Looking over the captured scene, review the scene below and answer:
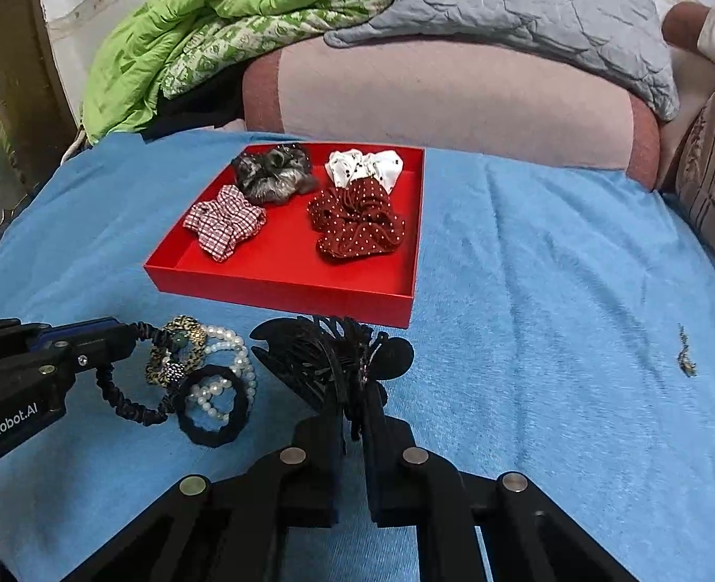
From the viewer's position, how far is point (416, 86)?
42.4 centimetres

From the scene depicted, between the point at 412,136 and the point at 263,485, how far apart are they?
20.57 inches

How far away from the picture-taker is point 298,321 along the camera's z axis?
0.153 m

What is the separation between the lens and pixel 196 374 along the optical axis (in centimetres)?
20.1

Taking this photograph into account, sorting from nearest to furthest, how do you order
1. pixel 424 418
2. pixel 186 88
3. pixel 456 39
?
pixel 424 418, pixel 456 39, pixel 186 88

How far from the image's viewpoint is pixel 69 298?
26.2cm

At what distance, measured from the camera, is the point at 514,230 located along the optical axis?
1.009 feet

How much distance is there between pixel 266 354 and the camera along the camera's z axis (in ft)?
0.546

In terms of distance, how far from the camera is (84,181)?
45.0 centimetres

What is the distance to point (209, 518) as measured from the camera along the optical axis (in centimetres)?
5.4

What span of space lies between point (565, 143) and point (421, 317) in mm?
434

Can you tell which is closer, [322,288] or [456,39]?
[322,288]

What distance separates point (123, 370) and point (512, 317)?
1.067 feet

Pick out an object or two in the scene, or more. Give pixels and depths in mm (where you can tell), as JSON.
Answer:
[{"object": "red tray", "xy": [278, 287], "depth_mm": 228}, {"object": "thin black ruffled hair tie", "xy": [112, 392]}, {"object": "plain black elastic", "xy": [212, 408], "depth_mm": 190}, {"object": "blue blanket", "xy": [535, 313], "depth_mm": 239}, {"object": "leopard-print tie", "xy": [184, 324]}]

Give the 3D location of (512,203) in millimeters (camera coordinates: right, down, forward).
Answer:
(183, -105, 341)

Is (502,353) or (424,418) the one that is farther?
(502,353)

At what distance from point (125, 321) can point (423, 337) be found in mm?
265

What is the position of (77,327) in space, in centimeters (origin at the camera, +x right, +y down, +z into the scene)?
(-14.3, 1.7, 11.8)
